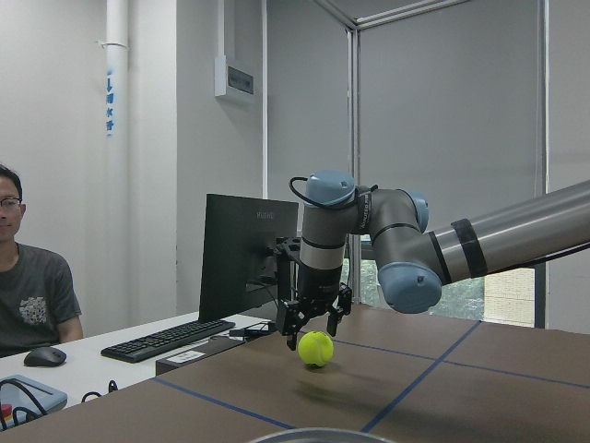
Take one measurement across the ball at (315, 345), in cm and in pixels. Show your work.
Actual size ≈ 6.3 cm
Edges: (315, 331), (315, 365)
Size in pixels = 365 - 331 = 34 px
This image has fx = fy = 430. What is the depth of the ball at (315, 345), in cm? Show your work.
Depth = focal length · actual size / size in pixels = 430 · 6.3 / 34 = 79.7 cm
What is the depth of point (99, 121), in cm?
249.9
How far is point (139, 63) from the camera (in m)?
2.48
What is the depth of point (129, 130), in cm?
251.6
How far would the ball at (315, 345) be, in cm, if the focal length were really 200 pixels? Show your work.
Depth = focal length · actual size / size in pixels = 200 · 6.3 / 34 = 37.1 cm
